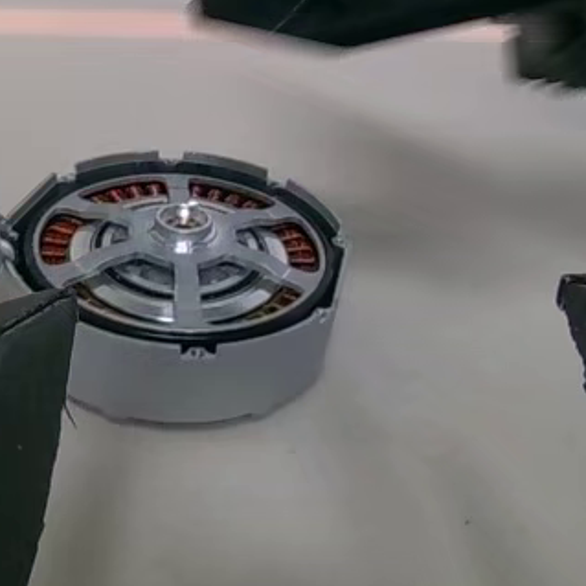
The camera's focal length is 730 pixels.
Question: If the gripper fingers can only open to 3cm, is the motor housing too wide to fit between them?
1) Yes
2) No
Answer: 1)

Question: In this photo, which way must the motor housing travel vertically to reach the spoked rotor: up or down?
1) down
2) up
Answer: 2)

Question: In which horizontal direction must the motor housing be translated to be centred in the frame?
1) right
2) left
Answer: 1)

